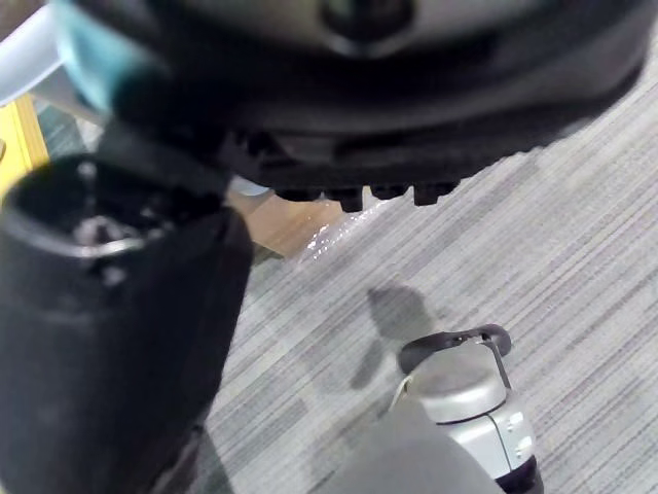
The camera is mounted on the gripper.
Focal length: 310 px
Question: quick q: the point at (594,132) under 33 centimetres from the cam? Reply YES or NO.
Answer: NO

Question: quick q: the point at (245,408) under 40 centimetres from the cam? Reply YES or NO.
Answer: NO

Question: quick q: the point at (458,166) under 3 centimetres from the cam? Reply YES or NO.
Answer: NO

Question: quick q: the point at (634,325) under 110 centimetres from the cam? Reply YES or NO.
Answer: YES

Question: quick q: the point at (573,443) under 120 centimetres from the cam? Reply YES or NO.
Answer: YES

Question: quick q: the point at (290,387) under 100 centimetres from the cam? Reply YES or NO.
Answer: YES

